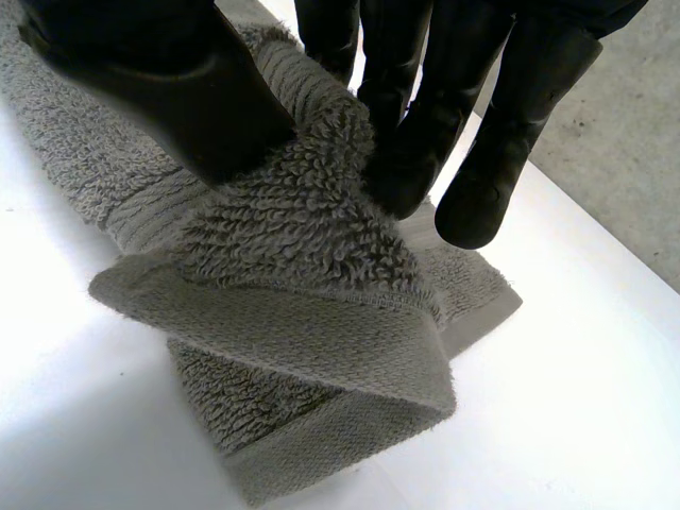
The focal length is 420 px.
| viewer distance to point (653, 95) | 499 millimetres |
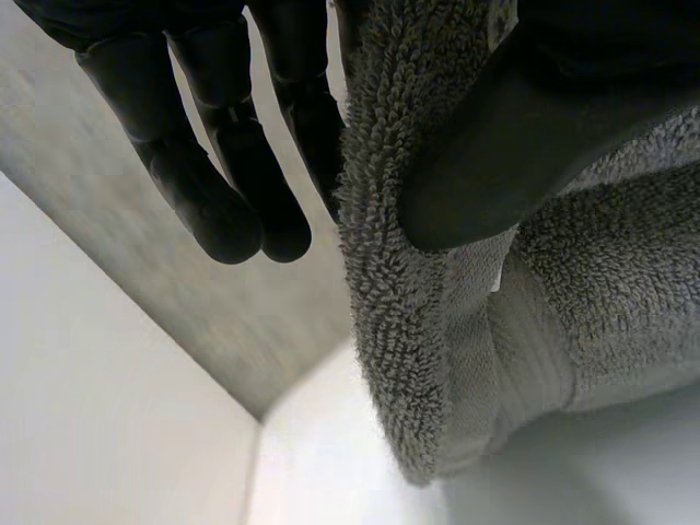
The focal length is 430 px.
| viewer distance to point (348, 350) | 591 millimetres |
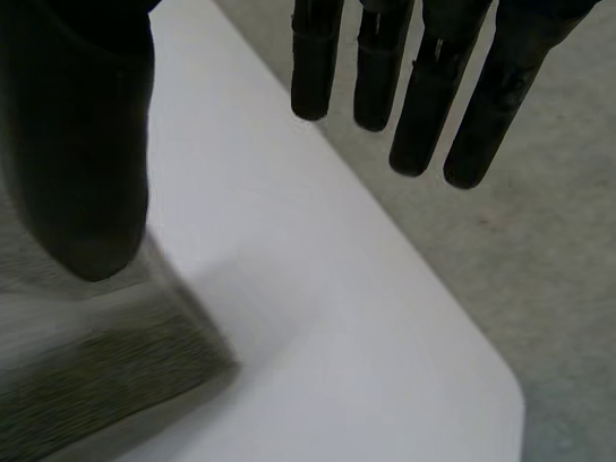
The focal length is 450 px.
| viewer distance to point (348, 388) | 389 millimetres |
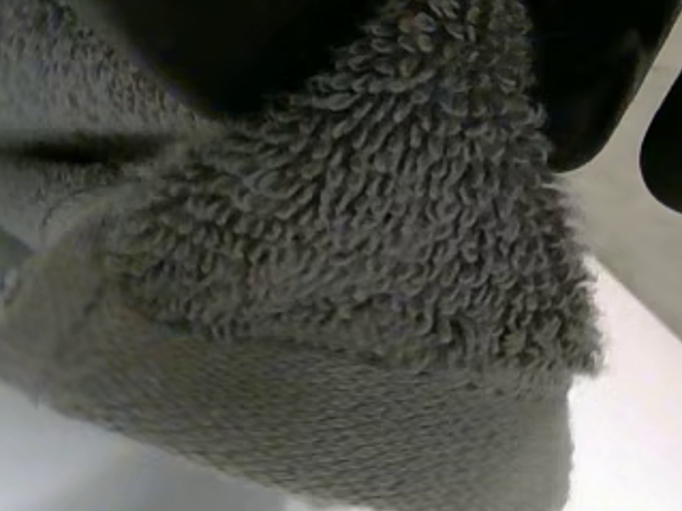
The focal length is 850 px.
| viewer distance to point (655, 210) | 623 millimetres |
